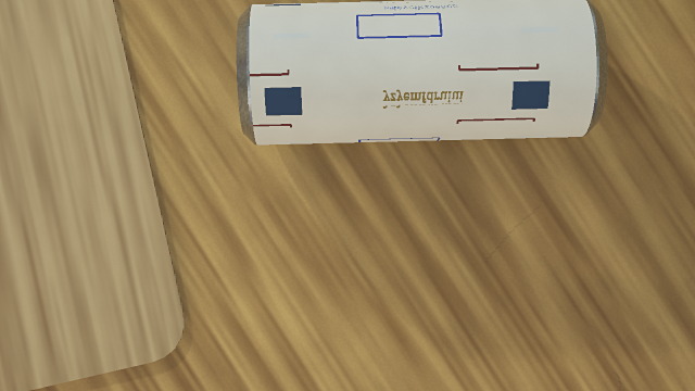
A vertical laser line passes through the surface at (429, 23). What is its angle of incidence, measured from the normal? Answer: Approximately 32°
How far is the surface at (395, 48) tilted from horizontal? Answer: Approximately 10°
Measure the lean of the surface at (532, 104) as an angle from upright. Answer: Approximately 51°
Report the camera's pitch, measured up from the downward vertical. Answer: Approximately 2°
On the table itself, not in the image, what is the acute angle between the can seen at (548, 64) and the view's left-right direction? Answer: Approximately 1°
